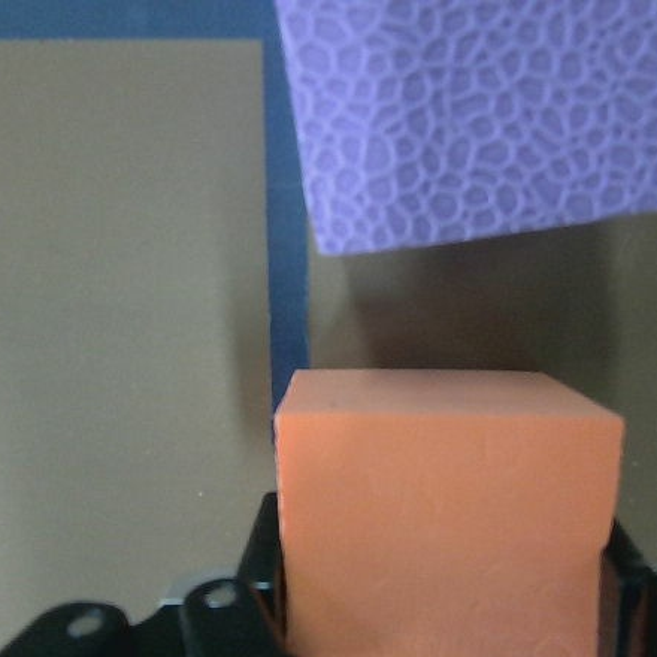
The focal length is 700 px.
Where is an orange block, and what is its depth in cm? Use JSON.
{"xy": [447, 496], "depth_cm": 12.5}
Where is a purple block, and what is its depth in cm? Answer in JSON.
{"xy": [460, 120], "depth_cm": 10.3}
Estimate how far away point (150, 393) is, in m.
0.183
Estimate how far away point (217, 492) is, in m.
0.189
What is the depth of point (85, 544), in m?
0.193
